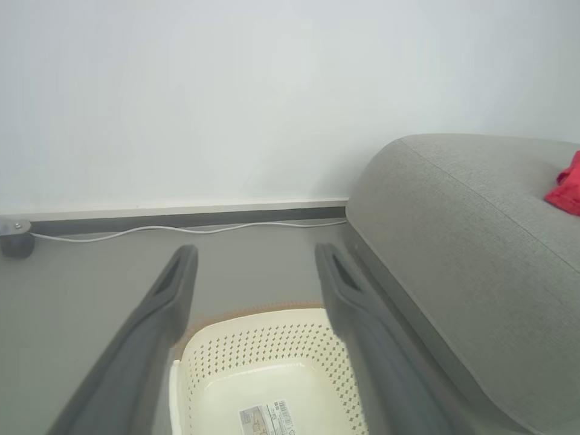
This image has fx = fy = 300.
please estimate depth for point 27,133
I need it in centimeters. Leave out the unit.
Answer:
50.8
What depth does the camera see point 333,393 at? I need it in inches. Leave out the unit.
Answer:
19.6
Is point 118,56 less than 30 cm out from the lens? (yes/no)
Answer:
no
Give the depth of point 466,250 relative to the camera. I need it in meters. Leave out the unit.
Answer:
0.483
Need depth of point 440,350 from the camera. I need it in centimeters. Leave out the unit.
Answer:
54.0
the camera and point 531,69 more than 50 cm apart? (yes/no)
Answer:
yes
